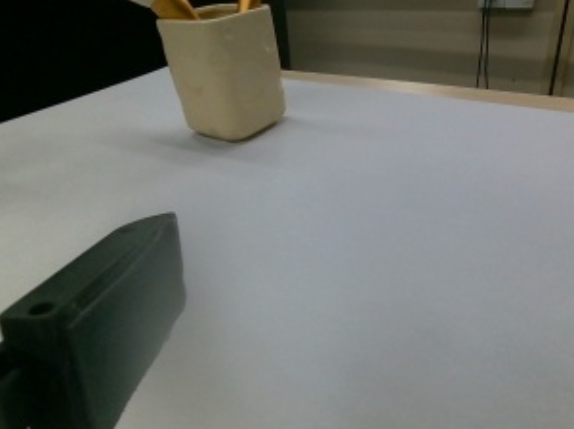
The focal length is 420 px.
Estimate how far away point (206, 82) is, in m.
0.35
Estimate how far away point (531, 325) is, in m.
0.19
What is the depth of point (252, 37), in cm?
35.8
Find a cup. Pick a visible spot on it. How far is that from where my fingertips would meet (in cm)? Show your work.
Where the fingertips would meet: pixel (377, 223), depth ≈ 11.2 cm
Cup: pixel (220, 48), depth ≈ 33.8 cm
Ahead = object depth - fingertip depth = 33.8 - 11.2 = 22.6 cm
Right of the fingertips ≈ -11.0 cm
Down from the fingertips ≈ -13.0 cm
Total distance = √(ahead² + right² + down²) = √(22.6² + (-11.0)² + (-13.0)²) = 28.3 cm
